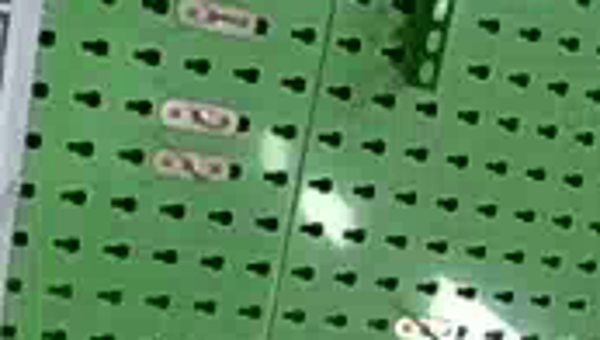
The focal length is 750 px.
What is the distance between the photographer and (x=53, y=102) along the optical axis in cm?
76.3

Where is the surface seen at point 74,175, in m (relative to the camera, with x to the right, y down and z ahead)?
(-0.236, 0.006, 0.782)

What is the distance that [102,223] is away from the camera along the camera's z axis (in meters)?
0.798

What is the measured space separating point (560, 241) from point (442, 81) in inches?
11.38

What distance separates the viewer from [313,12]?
80.1 cm

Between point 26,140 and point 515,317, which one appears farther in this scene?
point 515,317

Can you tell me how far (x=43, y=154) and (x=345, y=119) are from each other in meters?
0.322

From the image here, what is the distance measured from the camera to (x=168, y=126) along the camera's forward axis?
0.792m

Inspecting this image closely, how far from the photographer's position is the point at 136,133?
2.579 feet

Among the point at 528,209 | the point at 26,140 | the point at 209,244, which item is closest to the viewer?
the point at 26,140

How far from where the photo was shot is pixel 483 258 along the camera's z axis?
2.962 feet

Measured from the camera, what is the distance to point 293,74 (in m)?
0.809

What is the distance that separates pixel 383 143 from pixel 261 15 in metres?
0.197

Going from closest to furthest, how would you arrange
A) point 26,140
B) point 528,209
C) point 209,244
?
point 26,140, point 209,244, point 528,209

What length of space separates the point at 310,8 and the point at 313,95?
0.302 ft

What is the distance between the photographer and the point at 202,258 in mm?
829

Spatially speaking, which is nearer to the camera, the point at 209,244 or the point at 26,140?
the point at 26,140

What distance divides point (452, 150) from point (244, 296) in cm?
29.1

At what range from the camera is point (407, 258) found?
0.881 meters

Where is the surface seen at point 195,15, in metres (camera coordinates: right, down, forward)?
(-0.107, -0.159, 0.776)

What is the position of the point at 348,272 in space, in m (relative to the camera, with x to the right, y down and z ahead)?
(0.056, 0.119, 0.871)

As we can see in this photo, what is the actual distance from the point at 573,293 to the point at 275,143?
433 mm

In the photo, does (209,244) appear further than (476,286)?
No
